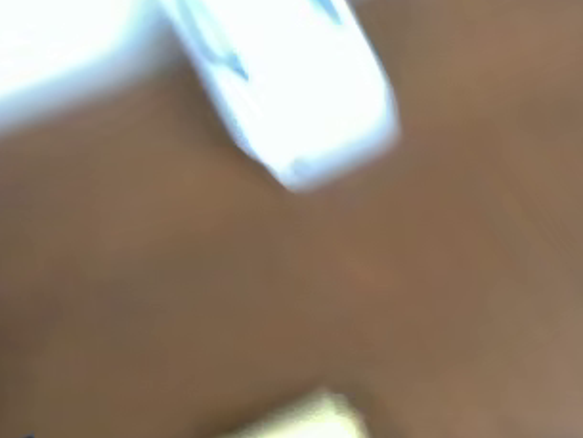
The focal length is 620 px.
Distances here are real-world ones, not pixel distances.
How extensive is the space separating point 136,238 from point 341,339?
15.9 centimetres

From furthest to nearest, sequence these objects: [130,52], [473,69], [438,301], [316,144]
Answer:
[130,52]
[473,69]
[316,144]
[438,301]

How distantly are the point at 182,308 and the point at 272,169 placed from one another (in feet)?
0.369

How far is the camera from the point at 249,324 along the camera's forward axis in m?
0.397

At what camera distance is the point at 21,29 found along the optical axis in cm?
44.4

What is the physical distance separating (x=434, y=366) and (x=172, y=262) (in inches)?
7.29

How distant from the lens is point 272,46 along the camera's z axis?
389 millimetres

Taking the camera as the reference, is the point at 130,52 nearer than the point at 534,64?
No

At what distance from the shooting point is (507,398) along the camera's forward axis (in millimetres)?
346

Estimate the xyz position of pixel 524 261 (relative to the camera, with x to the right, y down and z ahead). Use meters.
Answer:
(0.147, 0.026, 0.377)

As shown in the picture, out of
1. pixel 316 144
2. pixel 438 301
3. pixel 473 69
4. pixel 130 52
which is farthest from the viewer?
pixel 130 52

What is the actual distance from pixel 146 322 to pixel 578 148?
0.307 meters

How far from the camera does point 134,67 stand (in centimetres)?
49.7

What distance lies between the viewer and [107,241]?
441 mm

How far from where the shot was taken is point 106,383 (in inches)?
15.78

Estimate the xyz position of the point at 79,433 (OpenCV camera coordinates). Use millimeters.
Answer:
(-130, 133, 392)

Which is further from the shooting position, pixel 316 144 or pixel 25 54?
pixel 25 54

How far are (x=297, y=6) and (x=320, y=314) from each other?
0.192 m

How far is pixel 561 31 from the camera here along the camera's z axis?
43.8 centimetres

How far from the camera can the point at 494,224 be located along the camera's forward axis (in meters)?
0.390

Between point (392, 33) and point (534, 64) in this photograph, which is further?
point (392, 33)

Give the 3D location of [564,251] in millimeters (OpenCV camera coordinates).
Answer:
(172, 20, 374)

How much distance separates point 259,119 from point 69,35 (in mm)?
169
